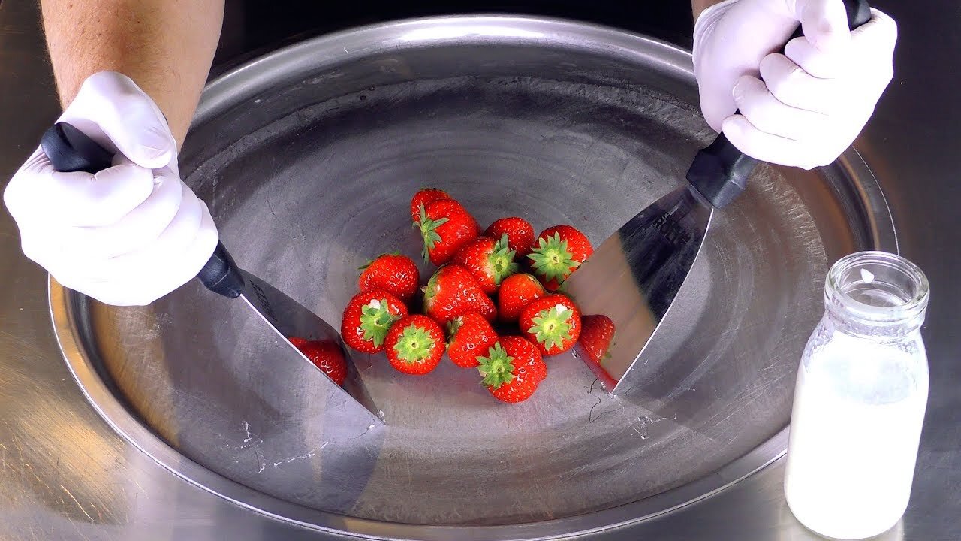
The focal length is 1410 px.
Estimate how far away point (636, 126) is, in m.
0.859
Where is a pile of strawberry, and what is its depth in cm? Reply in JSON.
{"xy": [471, 300], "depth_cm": 72.8}
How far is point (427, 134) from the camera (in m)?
0.865
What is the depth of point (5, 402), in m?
0.698
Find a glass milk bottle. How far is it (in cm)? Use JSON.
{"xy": [859, 400], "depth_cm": 58.7}
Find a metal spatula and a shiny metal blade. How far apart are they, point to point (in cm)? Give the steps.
Metal spatula: pixel (222, 270), depth ≈ 68.2 cm
Shiny metal blade: pixel (641, 274), depth ≈ 74.6 cm
Difference in the image plane ≈ 20.9 cm
Depth difference = 74.6 − 68.2 = 6.4 cm
Straight-line distance = √(difference in the image plane² + depth difference²) = √(20.9² + 6.4²) = 21.9 cm
